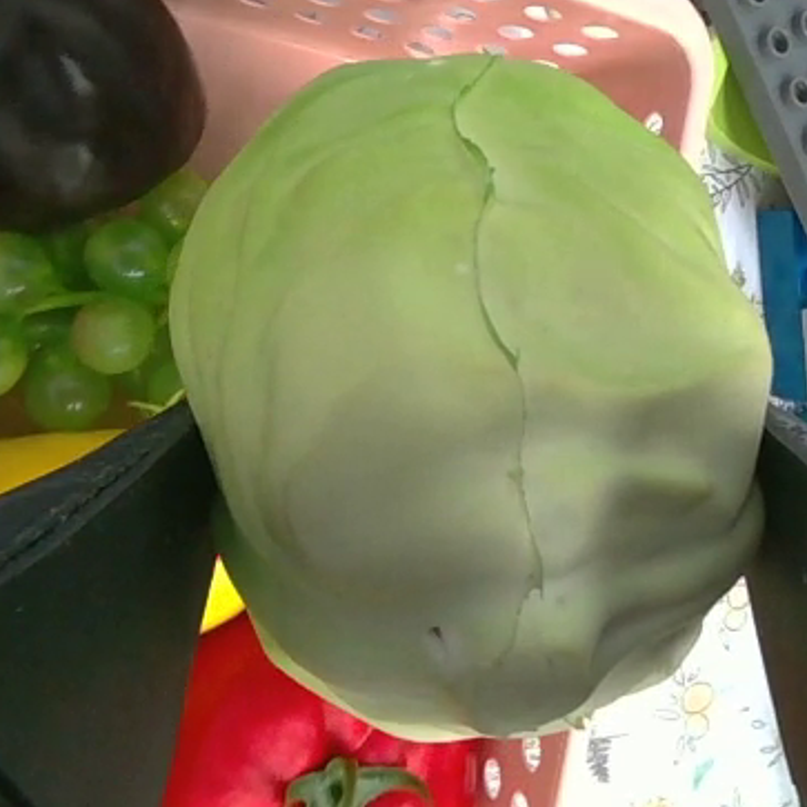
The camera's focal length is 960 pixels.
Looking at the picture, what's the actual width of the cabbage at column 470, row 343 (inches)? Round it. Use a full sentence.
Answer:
The cabbage at column 470, row 343 has a width of 3 inches.
